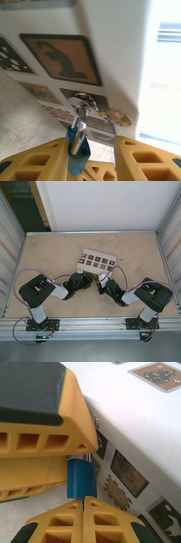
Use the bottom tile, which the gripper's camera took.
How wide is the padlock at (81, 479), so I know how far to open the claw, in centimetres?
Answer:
Best guess: 2.0 cm.
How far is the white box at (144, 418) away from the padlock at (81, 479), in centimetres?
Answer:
Straight line: 5.1 cm.
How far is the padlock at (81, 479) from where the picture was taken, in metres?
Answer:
Roughly 0.093 m from the viewpoint.
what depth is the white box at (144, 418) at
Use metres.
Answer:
Looks like 0.084 m.
